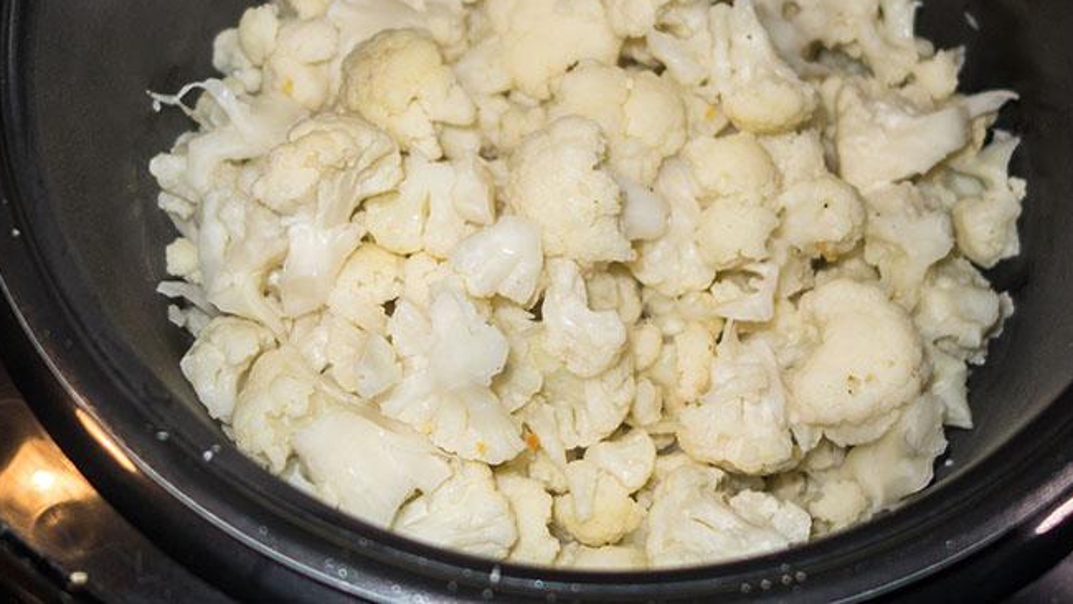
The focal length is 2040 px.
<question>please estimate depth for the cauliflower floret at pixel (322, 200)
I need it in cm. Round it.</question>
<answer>Looks like 39 cm.</answer>
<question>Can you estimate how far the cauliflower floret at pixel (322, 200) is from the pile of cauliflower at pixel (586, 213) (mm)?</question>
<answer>roughly 51 mm</answer>
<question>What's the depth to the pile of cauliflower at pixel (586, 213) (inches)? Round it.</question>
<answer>Its depth is about 15 in.</answer>
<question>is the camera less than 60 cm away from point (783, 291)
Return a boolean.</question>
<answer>true</answer>
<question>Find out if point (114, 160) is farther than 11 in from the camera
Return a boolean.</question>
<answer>true</answer>
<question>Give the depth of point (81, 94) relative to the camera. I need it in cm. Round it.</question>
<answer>Its depth is about 39 cm.</answer>
